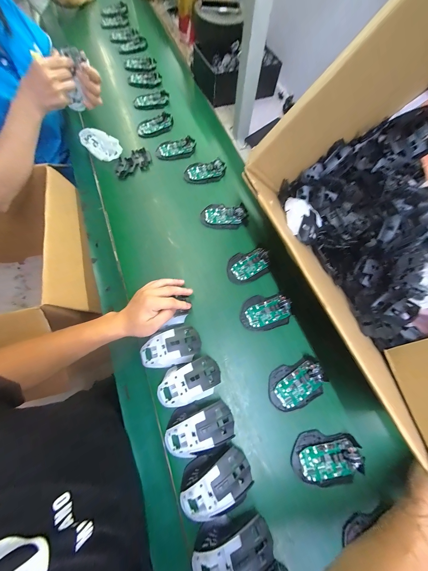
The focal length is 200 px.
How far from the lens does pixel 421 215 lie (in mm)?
339

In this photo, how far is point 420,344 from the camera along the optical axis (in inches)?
12.70

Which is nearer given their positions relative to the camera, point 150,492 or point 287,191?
point 150,492

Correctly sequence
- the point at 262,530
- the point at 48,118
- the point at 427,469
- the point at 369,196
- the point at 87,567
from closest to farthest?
the point at 87,567 → the point at 427,469 → the point at 262,530 → the point at 369,196 → the point at 48,118

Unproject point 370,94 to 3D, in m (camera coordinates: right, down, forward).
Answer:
(0.255, -0.311, 0.330)

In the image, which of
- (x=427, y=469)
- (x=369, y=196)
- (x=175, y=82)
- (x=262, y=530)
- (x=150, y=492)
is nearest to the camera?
(x=427, y=469)

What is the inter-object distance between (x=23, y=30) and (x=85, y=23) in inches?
22.91

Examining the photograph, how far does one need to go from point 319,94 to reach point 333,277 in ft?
0.954

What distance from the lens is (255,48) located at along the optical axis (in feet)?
1.381

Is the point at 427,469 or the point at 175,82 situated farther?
the point at 175,82

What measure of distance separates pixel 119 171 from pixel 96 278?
0.313 m

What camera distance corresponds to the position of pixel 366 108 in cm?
35.5

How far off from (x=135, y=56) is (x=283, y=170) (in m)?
0.821

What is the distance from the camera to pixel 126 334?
0.362m

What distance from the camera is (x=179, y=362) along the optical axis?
0.374 metres

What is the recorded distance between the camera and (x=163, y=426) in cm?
37.0

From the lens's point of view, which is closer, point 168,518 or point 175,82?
point 168,518

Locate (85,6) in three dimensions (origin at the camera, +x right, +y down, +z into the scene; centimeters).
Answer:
(-54.6, -118.1, 85.8)

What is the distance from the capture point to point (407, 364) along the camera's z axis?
320mm

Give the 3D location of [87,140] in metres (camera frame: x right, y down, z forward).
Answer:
(-0.347, -0.398, 0.556)

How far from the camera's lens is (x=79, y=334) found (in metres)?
0.348

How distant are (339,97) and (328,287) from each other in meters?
0.298

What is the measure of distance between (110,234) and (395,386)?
2.037ft
